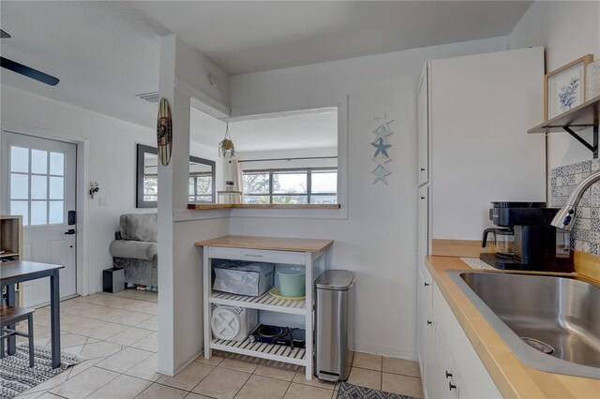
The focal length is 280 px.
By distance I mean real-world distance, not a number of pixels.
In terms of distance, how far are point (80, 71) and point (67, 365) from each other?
247 centimetres

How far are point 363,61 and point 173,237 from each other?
2033 millimetres

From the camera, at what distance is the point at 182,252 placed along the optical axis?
80.8 inches

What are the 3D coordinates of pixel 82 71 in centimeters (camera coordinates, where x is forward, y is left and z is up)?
(256, 201, 118)

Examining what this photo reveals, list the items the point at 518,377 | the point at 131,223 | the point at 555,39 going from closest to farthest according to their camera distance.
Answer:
the point at 518,377, the point at 555,39, the point at 131,223

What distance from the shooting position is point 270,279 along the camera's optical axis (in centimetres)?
239

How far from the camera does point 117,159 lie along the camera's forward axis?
395 cm

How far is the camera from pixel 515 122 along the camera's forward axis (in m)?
1.55

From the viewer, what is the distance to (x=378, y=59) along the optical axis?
2268 millimetres

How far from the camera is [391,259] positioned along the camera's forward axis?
2207 millimetres

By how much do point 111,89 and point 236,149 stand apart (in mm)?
3939

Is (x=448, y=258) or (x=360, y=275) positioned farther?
(x=360, y=275)

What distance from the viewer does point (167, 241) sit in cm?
198

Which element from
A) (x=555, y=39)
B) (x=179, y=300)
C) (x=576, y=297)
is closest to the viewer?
(x=576, y=297)

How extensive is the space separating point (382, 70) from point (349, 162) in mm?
786

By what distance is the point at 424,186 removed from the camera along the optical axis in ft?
5.96

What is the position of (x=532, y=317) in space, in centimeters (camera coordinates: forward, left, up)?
(113, -95, -48)

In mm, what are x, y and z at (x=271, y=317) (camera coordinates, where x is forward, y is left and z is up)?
(2537, 261, -1083)

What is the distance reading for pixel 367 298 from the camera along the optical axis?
2256mm

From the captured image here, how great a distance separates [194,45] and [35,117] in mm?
2302

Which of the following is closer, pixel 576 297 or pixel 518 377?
pixel 518 377

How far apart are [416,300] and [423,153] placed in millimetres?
1117

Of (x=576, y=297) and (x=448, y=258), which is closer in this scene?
(x=576, y=297)
